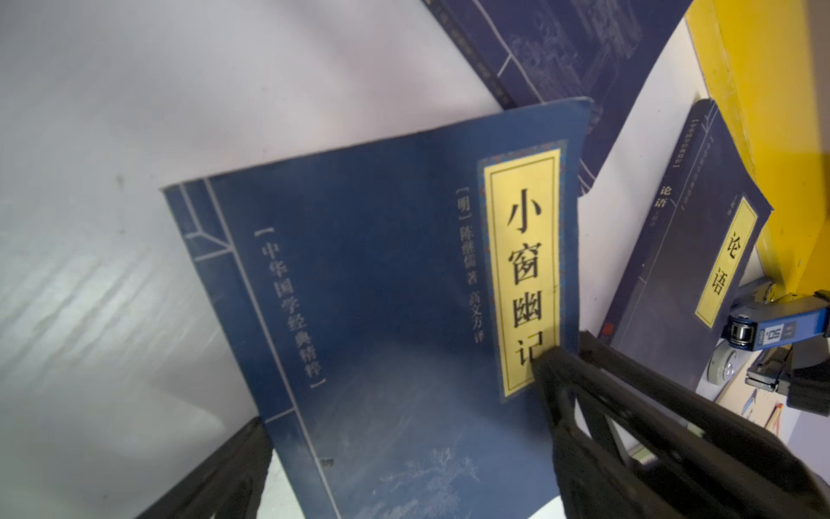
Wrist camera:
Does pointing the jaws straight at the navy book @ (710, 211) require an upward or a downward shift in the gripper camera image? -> up
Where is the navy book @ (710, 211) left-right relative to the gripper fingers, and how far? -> 0.218 m to the right
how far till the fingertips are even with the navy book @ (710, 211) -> 0.142 m
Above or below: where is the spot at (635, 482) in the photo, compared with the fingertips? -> below
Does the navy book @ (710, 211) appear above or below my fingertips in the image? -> above
